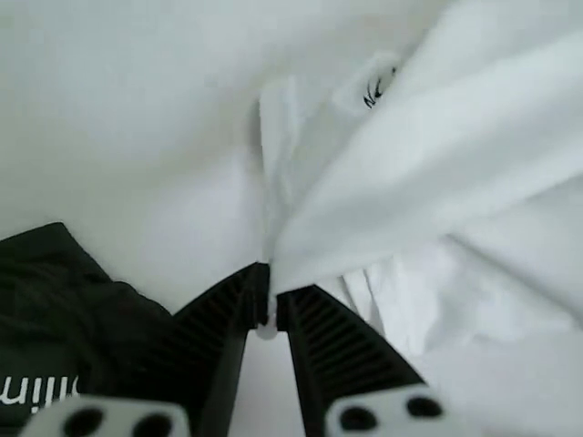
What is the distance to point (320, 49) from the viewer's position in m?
0.194

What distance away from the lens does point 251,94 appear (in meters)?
0.203

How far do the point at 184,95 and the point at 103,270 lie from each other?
114 mm

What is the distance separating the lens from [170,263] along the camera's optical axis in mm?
237

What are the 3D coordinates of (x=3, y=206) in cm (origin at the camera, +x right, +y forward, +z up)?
(-16.7, 23.9, 0.7)

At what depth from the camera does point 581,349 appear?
8.81 inches

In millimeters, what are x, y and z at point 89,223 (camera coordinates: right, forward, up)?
(-115, 235, -3)

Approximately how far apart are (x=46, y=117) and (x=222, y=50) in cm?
10.3

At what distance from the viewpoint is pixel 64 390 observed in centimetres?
21.8

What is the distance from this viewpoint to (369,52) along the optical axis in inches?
7.59

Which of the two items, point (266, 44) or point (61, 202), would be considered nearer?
point (266, 44)

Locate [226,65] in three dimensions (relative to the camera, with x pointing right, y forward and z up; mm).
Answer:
(-32, 200, 74)

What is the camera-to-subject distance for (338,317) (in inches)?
4.18

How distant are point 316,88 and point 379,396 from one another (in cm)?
15.5

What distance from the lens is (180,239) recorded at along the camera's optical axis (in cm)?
23.2

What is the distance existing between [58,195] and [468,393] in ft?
0.856

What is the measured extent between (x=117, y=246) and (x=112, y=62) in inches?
3.93

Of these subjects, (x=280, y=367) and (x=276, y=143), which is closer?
(x=276, y=143)

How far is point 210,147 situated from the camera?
213 millimetres

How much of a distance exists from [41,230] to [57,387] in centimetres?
8.5
